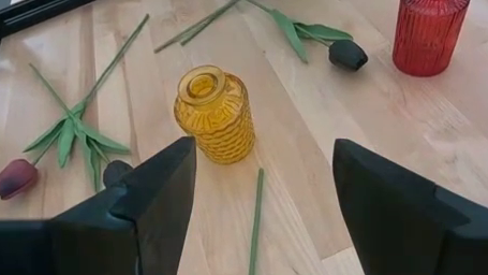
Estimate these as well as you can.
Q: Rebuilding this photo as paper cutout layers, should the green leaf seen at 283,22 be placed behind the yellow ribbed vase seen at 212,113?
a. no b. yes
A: b. yes
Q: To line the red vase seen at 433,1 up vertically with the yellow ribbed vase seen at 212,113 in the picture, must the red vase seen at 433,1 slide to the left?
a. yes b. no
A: a. yes
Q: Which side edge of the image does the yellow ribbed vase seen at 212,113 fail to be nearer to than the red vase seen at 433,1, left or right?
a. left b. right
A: b. right
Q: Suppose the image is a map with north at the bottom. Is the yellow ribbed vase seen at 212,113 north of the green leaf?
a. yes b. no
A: a. yes
